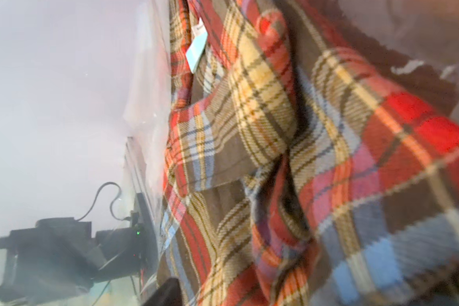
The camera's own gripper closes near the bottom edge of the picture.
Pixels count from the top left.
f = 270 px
To have my jaws aim straight at the shirt at (285,107), which way in my camera view: up or down? Answer in a sentence.
The gripper, to aim squarely at the shirt at (285,107), must move in the image up.

Compared with the jaws, is the shirt at (285,107) on the left or the right? Answer in a sentence.
The lateral correction needed for the shirt at (285,107) is to the right.

How much farther forward along the gripper's pointing direction is the shirt at (285,107) than the fingertips in centimeters? Answer in a sentence.
The along-axis distance from the fingertips to the shirt at (285,107) works out to 3.8 cm.

